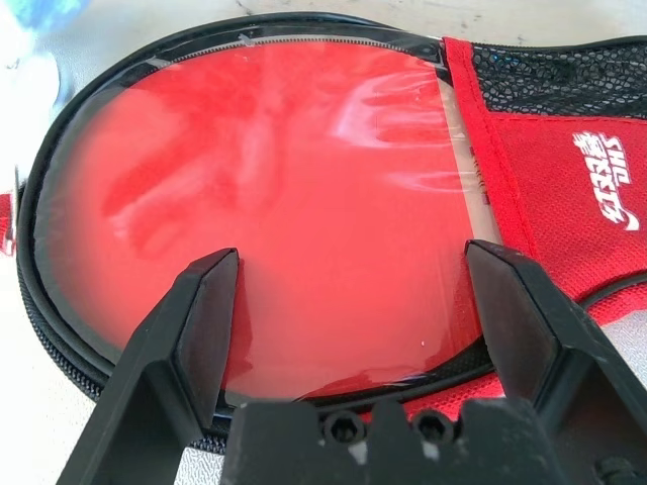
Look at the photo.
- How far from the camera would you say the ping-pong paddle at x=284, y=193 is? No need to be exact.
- 0.14 m
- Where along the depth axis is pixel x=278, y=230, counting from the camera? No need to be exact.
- 0.14 m
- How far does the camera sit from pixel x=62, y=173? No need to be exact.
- 0.15 m
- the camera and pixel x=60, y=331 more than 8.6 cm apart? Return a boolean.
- True
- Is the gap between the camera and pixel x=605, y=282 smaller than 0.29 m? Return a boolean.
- True
